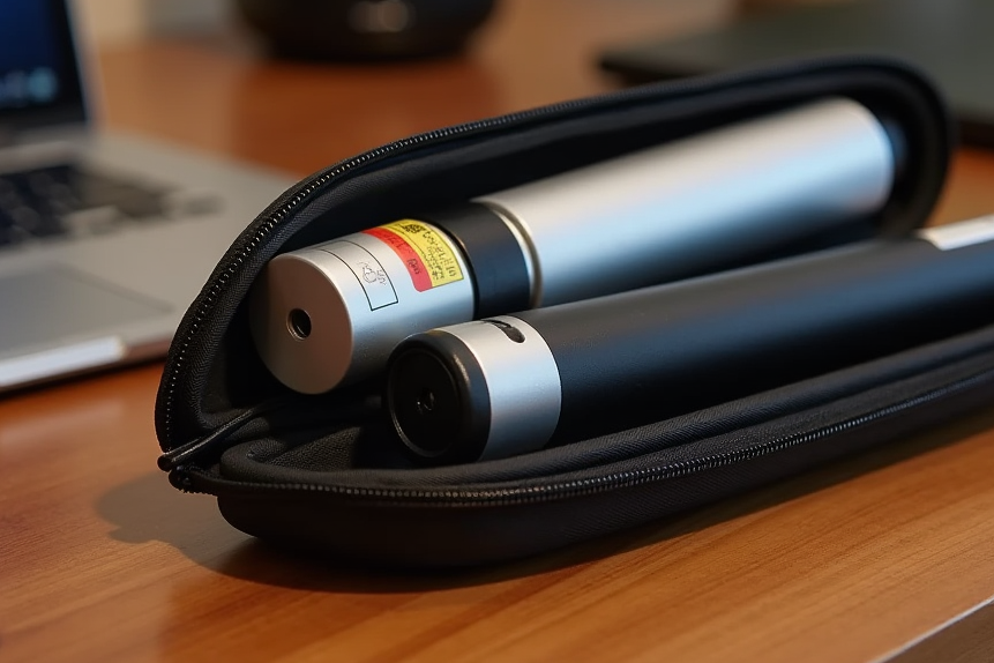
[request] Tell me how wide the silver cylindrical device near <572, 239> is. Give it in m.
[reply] 0.027
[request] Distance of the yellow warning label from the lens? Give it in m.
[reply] 0.492
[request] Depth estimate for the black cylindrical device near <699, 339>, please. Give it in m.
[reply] 0.499
